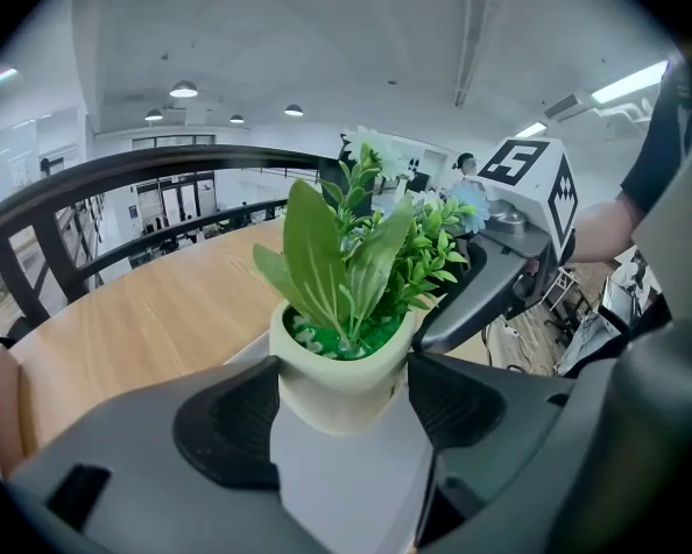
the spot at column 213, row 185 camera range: 5.90 m
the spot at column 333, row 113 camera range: 4.21 m
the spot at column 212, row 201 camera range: 6.15 m
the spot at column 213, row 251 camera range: 0.40 m
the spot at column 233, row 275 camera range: 0.35 m
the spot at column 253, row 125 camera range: 4.81 m
